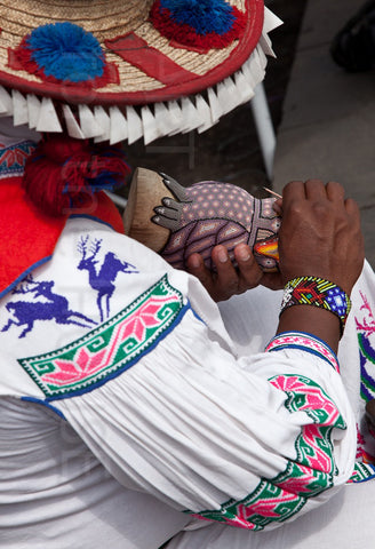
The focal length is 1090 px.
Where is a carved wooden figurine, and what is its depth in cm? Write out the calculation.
Pixel: (199, 219)
Edge pixels: (127, 205), (277, 233)
Size in the image = √((277 - 127)² + (233 - 205)²) = 153 px
Real size ≈ 19.3 cm
Depth = focal length × real size / size in the image = 1090 × 19.3 / 153 = 137.5 cm
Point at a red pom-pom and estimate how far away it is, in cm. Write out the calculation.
Pixel: (71, 173)
Edge pixels: (23, 184), (125, 161)
Size in the image = √((125 - 23)² + (184 - 161)²) = 105 px
Real size ≈ 10.1 cm
Depth = focal length × real size / size in the image = 1090 × 10.1 / 105 = 104.8 cm
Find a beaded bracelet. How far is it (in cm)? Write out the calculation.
Pixel: (317, 296)
Edge pixels: (285, 286), (350, 307)
Size in the image = √((350 - 285)² + (307 - 286)²) = 68 px
Real size ≈ 7.7 cm
Depth = focal length × real size / size in the image = 1090 × 7.7 / 68 = 123.4 cm
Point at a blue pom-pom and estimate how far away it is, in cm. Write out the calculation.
Pixel: (66, 52)
Edge pixels: (29, 37), (103, 68)
Size in the image = √((103 - 29)² + (68 - 37)²) = 80 px
Real size ≈ 7.5 cm
Depth = focal length × real size / size in the image = 1090 × 7.5 / 80 = 102.2 cm
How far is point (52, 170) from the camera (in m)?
1.056
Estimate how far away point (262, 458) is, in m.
1.054
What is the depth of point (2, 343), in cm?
102.6
